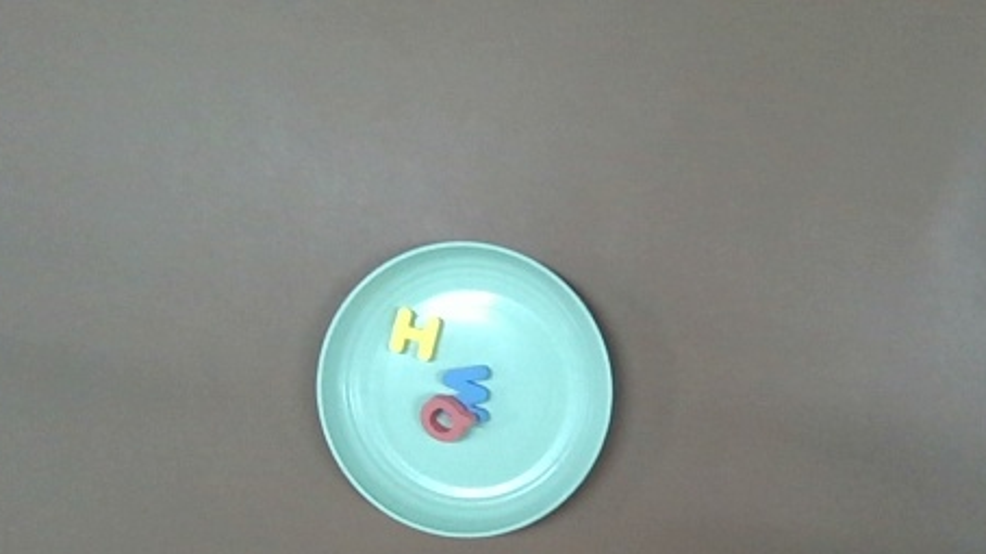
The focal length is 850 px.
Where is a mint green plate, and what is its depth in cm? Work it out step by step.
Pixel: (511, 316)
Opposite edges: (318, 388), (611, 388)
Size in pixels = 611 - 318 = 293 px
Real size ≈ 19.9 cm
Depth = focal length * real size / size in pixels = 850 * 19.9 / 293 = 57.7 cm
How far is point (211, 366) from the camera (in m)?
0.599
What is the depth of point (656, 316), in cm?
58.0
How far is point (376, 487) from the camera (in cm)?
58.3
